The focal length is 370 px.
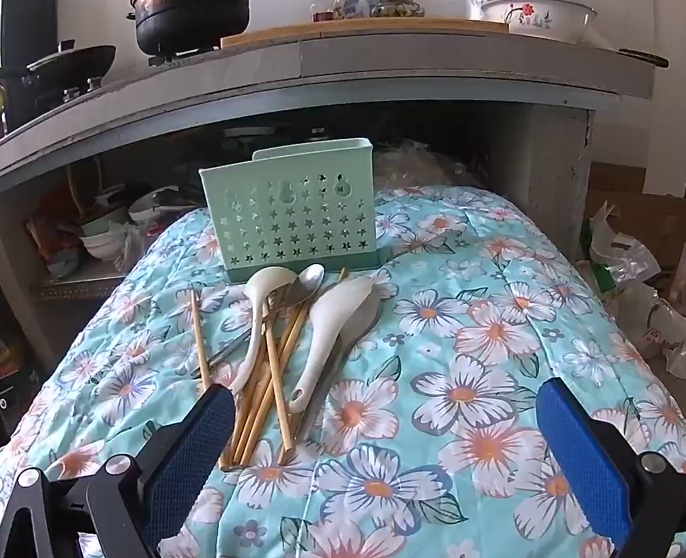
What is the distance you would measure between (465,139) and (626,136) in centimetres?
65.2

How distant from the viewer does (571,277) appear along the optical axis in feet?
1.153

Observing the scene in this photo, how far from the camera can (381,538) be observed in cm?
16.2

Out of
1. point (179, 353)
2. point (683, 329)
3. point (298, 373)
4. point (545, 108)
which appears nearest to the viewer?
point (298, 373)

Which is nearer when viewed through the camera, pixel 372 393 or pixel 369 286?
pixel 372 393

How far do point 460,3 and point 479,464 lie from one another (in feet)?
3.743

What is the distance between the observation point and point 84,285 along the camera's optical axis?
2.644 ft

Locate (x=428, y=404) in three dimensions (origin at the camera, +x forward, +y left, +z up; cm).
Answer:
(24.9, -5.9, -8.9)

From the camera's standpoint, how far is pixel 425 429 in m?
0.231

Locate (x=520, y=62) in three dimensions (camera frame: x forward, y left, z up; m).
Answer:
(0.448, -0.258, 0.330)

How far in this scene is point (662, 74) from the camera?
82.7 cm

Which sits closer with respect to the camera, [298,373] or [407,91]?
[298,373]

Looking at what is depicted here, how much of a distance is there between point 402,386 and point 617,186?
128.3 cm

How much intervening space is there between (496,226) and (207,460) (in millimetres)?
464

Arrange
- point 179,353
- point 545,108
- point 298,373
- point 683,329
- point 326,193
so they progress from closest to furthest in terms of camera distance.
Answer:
point 298,373 → point 179,353 → point 326,193 → point 545,108 → point 683,329

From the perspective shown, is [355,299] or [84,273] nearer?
[355,299]

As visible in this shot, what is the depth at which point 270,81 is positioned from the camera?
49.4 centimetres

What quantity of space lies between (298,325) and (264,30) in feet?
1.441

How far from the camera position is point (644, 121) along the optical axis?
93.0 cm

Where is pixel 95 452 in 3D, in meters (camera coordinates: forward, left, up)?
(0.221, 0.198, -0.132)

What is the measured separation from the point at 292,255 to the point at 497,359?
0.249 metres

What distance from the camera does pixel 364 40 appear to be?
45.6cm

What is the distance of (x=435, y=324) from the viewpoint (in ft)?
1.040
